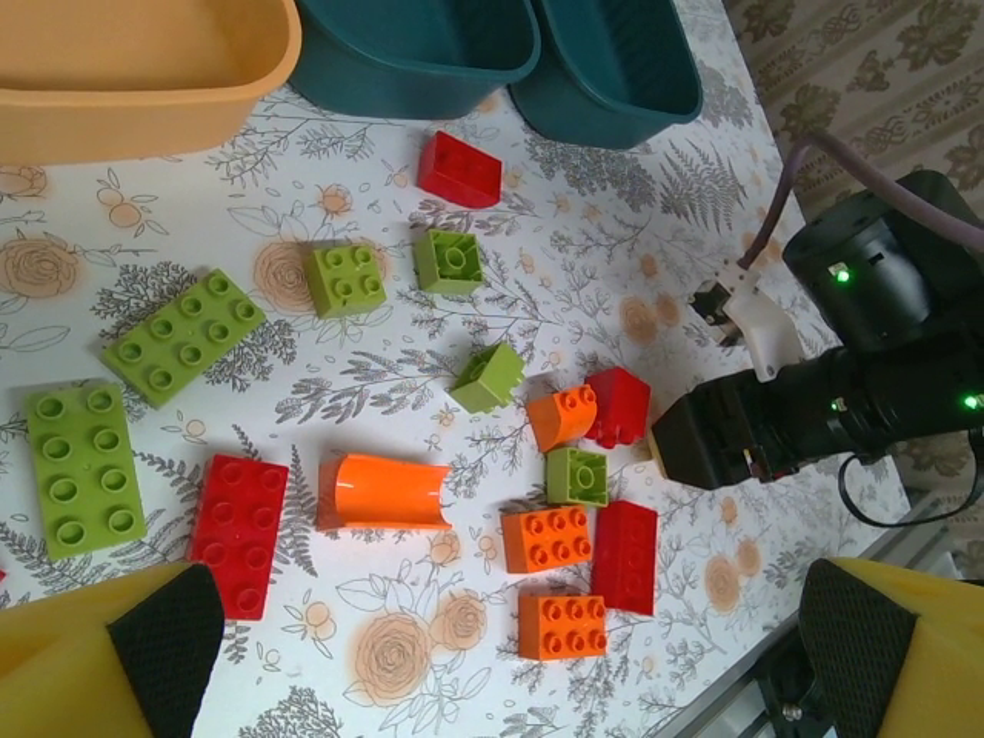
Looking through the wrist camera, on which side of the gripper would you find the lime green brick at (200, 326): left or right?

left

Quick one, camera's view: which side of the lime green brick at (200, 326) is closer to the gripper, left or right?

right

